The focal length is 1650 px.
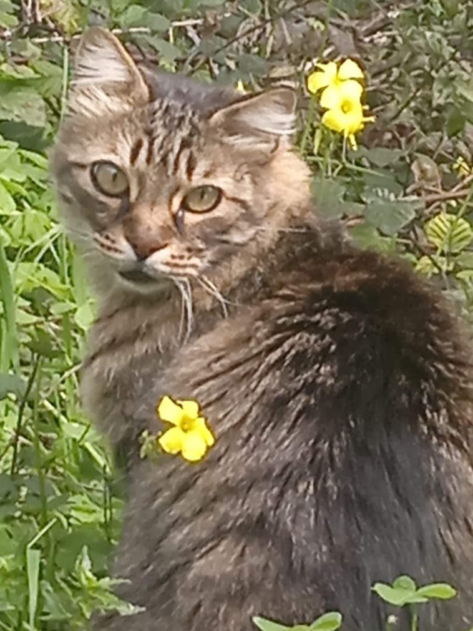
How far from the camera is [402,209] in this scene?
3.82 metres

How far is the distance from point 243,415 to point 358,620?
1.31 ft

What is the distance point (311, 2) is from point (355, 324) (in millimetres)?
1993

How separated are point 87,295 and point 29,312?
243 mm

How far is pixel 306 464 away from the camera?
102 inches

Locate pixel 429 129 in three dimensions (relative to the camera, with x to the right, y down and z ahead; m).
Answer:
(0.52, -0.50, 4.46)

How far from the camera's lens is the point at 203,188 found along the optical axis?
314cm

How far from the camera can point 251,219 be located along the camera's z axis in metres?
3.18

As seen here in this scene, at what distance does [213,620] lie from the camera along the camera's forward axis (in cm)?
256

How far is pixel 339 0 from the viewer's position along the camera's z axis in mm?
4599

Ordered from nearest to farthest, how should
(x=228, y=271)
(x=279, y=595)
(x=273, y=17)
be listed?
(x=279, y=595) → (x=228, y=271) → (x=273, y=17)

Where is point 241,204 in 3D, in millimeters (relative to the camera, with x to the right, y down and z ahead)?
(9, -214, 3184)

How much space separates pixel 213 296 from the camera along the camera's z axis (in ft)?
10.1

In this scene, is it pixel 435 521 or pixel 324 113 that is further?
pixel 324 113

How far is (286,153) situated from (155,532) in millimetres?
959

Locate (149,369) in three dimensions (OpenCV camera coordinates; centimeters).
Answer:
(-16, 10, 308)

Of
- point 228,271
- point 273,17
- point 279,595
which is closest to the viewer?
point 279,595

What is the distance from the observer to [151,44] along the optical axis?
4373 millimetres

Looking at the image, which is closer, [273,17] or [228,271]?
[228,271]

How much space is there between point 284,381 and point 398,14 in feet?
7.55

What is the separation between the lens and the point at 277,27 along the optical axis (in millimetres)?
4726

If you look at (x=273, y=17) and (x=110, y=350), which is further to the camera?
(x=273, y=17)

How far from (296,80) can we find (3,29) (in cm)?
114
